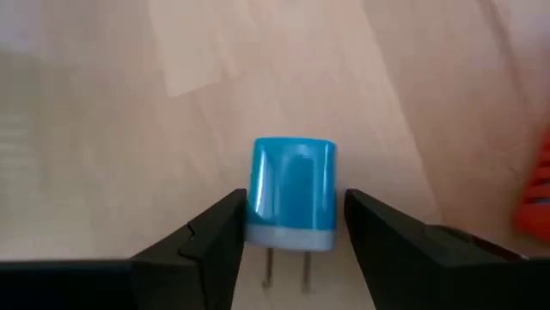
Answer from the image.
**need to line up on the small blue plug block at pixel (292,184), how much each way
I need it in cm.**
0.4 centimetres left; 1.4 centimetres up

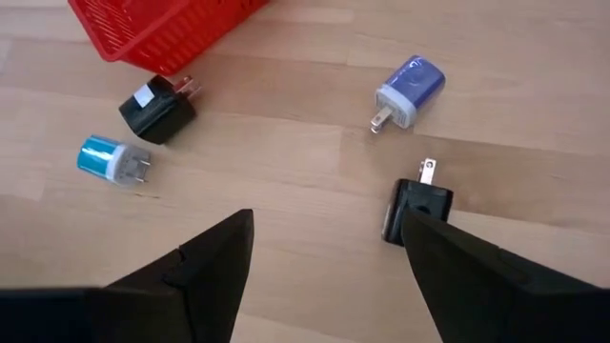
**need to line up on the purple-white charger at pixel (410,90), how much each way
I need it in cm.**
5.5 centimetres right; 3.4 centimetres up

